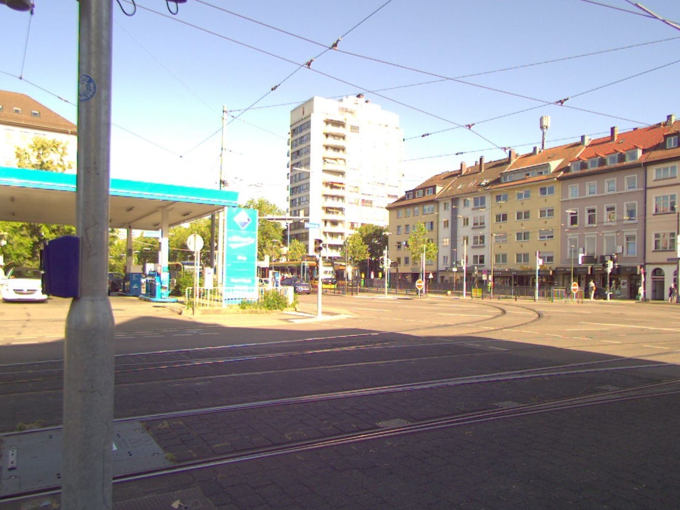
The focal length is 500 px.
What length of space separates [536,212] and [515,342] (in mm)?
61933

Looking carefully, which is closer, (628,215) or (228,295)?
(228,295)

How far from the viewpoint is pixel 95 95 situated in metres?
1.64

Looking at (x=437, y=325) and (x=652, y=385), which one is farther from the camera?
(x=437, y=325)

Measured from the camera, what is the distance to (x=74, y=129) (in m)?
1.52

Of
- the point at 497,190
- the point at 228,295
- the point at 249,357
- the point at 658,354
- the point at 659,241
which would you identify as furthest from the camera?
the point at 497,190

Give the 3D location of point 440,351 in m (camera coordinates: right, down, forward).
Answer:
(1.82, 1.71, 9.32)

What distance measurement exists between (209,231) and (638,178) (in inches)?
1911

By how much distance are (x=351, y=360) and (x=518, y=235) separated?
219ft

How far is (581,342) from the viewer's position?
36.8ft

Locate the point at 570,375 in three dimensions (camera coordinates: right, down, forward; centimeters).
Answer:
(326, 166, 731)

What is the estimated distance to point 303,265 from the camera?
50.9 metres

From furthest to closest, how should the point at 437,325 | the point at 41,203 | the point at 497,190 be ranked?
the point at 497,190 > the point at 41,203 > the point at 437,325

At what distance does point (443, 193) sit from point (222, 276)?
65.4 m

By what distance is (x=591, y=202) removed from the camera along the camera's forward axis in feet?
203

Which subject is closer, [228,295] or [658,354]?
[658,354]

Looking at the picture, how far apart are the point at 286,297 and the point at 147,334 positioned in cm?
973

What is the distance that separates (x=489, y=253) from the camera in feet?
243

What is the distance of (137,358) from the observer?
7748 mm

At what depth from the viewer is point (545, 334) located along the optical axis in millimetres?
12423

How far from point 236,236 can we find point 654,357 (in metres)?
14.4

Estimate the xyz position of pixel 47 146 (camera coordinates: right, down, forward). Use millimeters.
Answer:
(-29638, -10482, 49551)

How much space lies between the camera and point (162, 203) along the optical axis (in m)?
24.7
